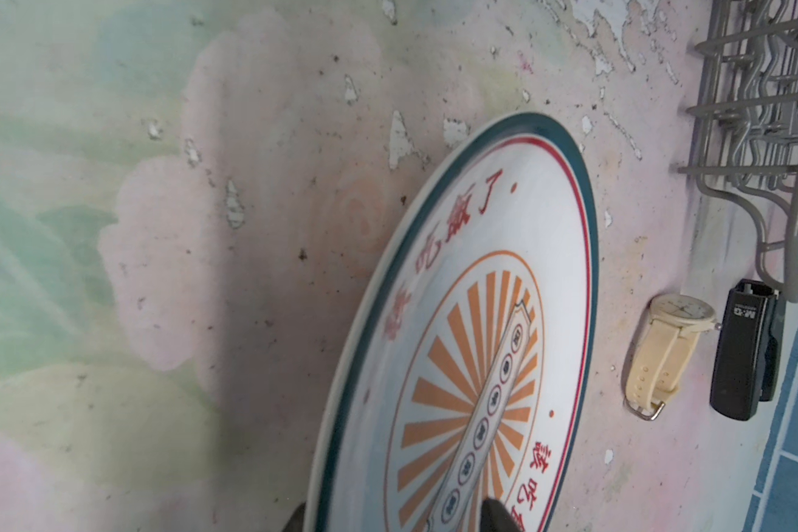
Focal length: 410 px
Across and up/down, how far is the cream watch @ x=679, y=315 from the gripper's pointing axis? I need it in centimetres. 16.8 to the right, 3.5 down
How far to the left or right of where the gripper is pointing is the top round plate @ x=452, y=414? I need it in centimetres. 1.8 to the right
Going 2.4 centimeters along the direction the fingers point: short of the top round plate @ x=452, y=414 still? Yes.
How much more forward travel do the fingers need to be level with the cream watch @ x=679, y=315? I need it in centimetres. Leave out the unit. 14.7
